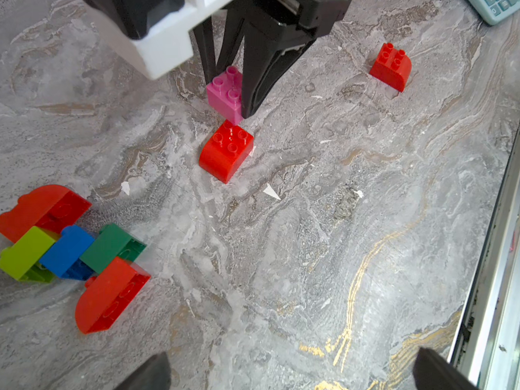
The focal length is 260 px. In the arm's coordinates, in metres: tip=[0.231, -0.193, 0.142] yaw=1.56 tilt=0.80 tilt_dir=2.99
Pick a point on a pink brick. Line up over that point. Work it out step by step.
Pink brick: pixel (224, 88)
Where the gripper would land: (269, 332)
Gap right in the image ≈ -0.045 m
Gap up in the image ≈ 0.175 m
Image right, in the arm's axes = (cos(yaw), sin(yaw)) = (cos(1.56), sin(1.56)) = (0.011, 1.000)
Image up, in the arm's axes = (-sin(yaw), cos(yaw)) = (-1.000, 0.011)
Move = gap right × image right + gap up × image up = -0.045 × (0.011, 1.000) + 0.175 × (-1.000, 0.011) = (-0.175, -0.043) m
Goal = tip + move = (0.231, -0.193) + (-0.175, -0.043) = (0.056, -0.236) m
Distance to move = √((-0.175)² + (-0.043)²) = 0.180 m
Lined up already (within 0.02 m)? 0.180 ≥ 0.02, so no
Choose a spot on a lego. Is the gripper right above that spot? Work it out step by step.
Lego: pixel (227, 150)
Where the gripper would land: (269, 332)
Gap right in the image ≈ -0.045 m
Gap up in the image ≈ 0.147 m
Image right, in the arm's axes = (cos(yaw), sin(yaw)) = (cos(1.56), sin(1.56)) = (0.011, 1.000)
Image up, in the arm's axes = (-sin(yaw), cos(yaw)) = (-1.000, 0.011)
Move = gap right × image right + gap up × image up = -0.045 × (0.011, 1.000) + 0.147 × (-1.000, 0.011) = (-0.147, -0.043) m
Goal = tip + move = (0.231, -0.193) + (-0.147, -0.043) = (0.084, -0.236) m
Distance to move = √((-0.147)² + (-0.043)²) = 0.153 m
Lined up (within 0.02 m)? 0.153 ≥ 0.02, so no
